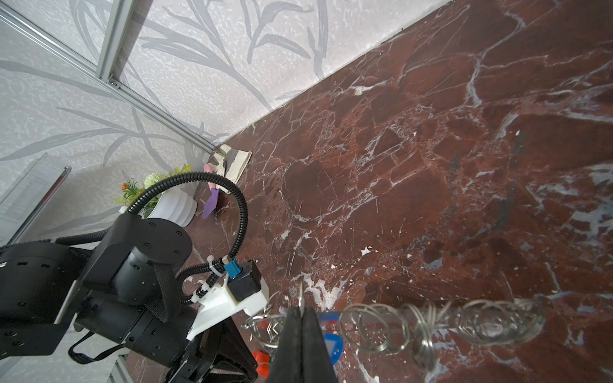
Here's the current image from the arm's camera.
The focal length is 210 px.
farther target (point 53,211, point 362,295): point 53,211
est. distance point 362,295 to point 343,98: 351 mm
point 343,98 z distance from camera: 445 mm
point 167,72 depth value: 662 mm
point 187,123 distance from viewpoint: 859 mm
depth at point 493,250: 196 mm
